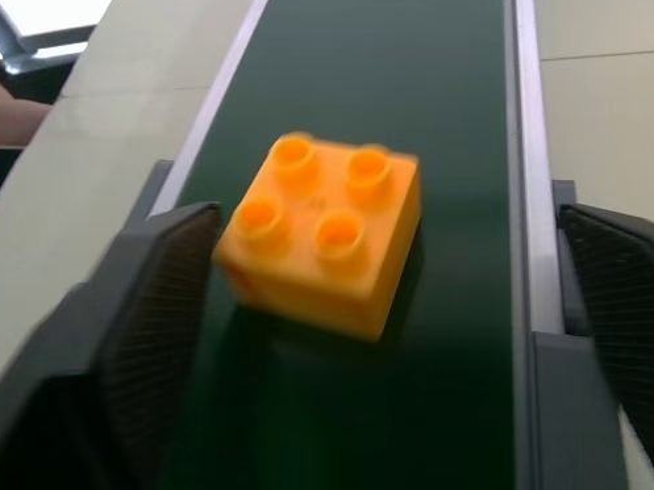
<question>With respect to the yellow-orange block @ [311, 250], does the dark green belt @ [378, 46] appear down or up in the frame?</question>
<answer>up</answer>
<question>Which way does the dark green belt @ [378, 46] need to move relative to the camera to reach the yellow-orange block @ [311, 250], farther or closer?</question>
<answer>closer</answer>
<question>Is the yellow-orange block @ [311, 250] less than 2 inches wide from edge to edge? Answer yes or no.</question>
<answer>yes</answer>
